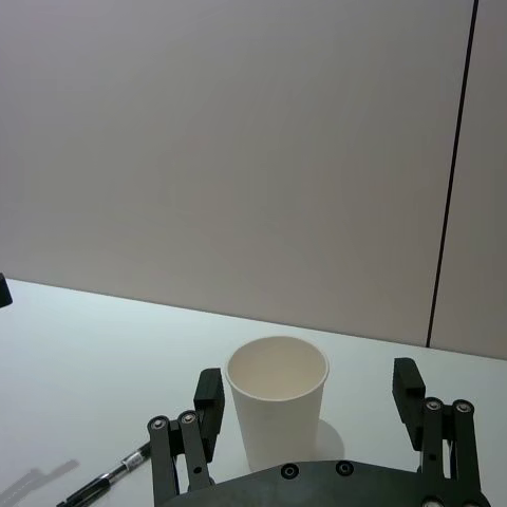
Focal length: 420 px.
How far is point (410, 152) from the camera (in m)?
0.47
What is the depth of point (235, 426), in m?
0.45
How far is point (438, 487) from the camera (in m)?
0.10
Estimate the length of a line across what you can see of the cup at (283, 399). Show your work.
Physical size ≈ 7.3 cm
Edge pixels: (236, 409), (323, 391)
Size in the image = √((323 − 236)² + (409 − 391)²) = 89 px
